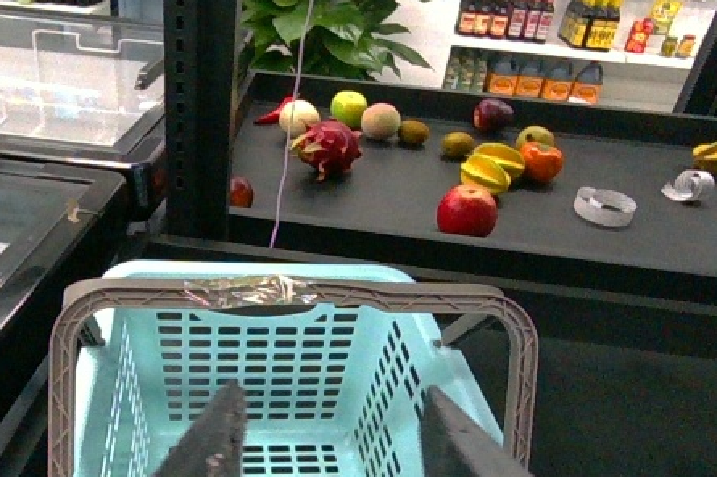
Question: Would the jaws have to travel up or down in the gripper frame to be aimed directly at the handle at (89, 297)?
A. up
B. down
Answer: B

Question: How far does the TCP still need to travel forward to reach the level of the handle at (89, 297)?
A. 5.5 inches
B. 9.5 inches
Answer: B

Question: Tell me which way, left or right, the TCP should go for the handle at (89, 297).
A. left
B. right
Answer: A

